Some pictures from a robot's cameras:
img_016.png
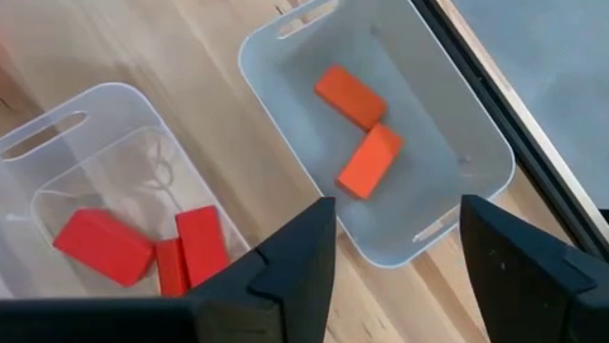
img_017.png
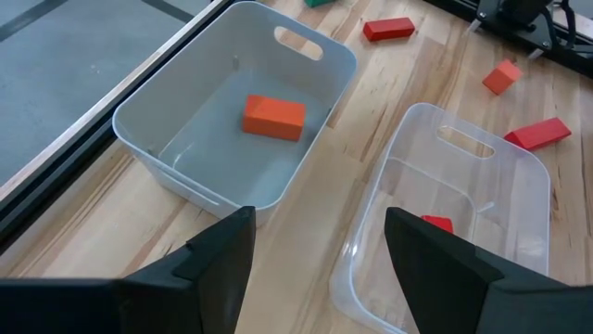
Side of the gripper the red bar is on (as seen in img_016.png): left
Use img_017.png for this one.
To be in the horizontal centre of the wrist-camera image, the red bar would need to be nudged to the left.
